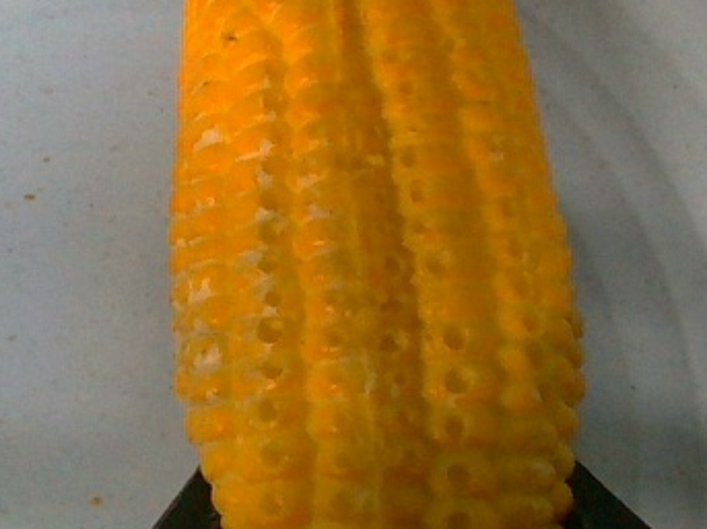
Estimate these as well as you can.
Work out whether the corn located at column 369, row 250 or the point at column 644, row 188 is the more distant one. the point at column 644, row 188
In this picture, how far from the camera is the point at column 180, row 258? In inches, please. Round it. 3 inches
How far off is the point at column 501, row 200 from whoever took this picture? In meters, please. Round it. 0.08 meters
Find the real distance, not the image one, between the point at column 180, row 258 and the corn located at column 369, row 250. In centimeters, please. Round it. 2 centimeters
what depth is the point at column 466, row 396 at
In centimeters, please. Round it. 8 centimeters
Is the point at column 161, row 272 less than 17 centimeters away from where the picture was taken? yes
